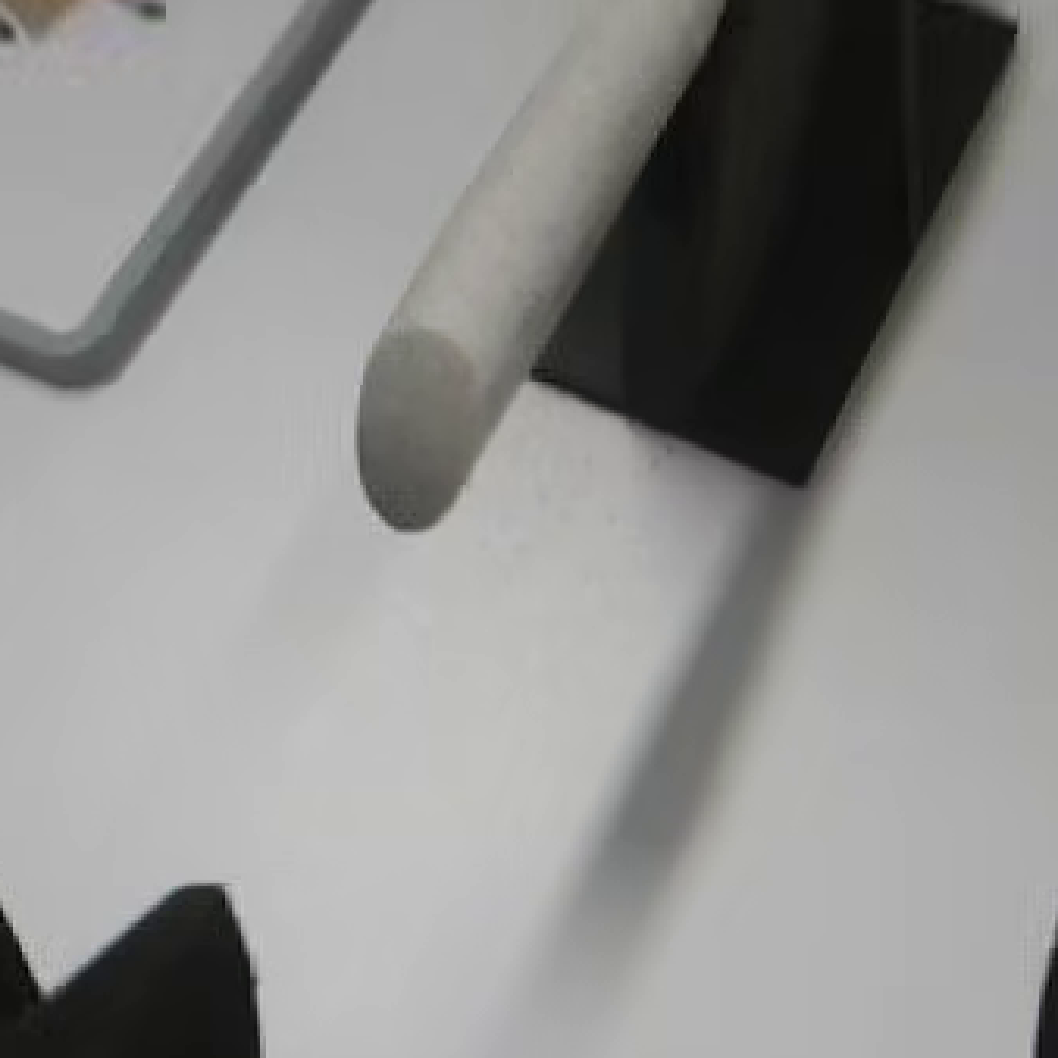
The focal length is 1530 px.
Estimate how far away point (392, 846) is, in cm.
33.7
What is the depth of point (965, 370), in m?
0.390
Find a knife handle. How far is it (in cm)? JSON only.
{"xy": [514, 283], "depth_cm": 21.8}
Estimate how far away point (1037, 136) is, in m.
0.418
